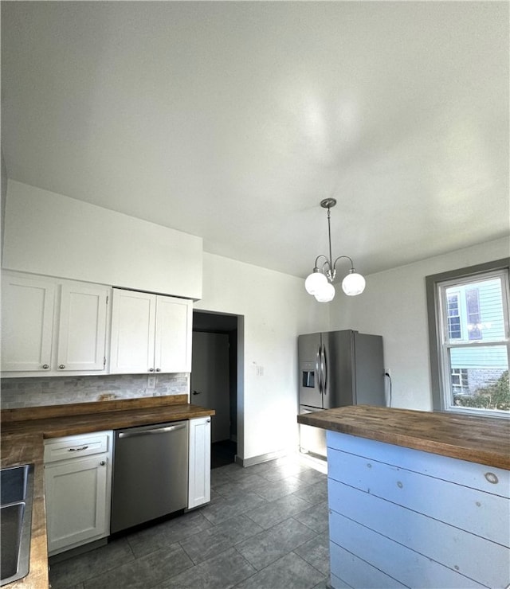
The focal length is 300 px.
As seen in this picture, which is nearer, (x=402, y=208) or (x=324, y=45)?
(x=324, y=45)

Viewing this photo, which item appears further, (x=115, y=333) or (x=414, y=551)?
(x=115, y=333)

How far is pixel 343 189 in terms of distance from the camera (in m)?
2.33

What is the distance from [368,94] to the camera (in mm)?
1482

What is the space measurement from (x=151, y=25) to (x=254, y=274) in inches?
126

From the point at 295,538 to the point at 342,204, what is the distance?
8.90 feet

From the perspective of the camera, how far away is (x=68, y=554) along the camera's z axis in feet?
6.81

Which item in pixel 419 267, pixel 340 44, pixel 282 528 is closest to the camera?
pixel 340 44

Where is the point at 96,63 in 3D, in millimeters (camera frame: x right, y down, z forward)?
(-712, -1037, 1335)

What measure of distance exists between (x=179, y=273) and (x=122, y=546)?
2.27 meters

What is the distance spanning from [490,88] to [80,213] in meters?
2.84

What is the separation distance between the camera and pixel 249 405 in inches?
154

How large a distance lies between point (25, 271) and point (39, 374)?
0.77 meters

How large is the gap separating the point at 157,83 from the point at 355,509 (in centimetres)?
244

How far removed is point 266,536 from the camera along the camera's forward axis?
235 cm

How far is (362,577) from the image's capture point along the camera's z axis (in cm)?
159

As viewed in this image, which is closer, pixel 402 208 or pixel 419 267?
pixel 402 208

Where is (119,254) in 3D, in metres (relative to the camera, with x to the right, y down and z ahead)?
(-1.22, -0.36, 2.70)

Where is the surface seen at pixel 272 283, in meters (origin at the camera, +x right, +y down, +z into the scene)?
(0.26, -0.16, 4.45)

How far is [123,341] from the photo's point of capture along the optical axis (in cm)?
264

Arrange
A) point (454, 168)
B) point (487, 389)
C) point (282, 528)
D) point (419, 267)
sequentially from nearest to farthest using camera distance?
point (454, 168) → point (282, 528) → point (487, 389) → point (419, 267)

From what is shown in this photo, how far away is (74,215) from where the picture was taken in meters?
2.48

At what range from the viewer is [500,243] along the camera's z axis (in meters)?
3.25
